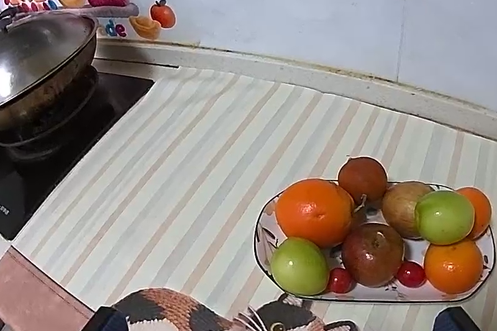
(1) Compared with panning right, does panning the camera left carry more or less chance of the brown fruit at (374,247) blocking the middle of the view?
Solution: less
(2) To get the brown fruit at (374,247) out of the picture by the shortest sideways route, do I slide it right or left?
Solution: right
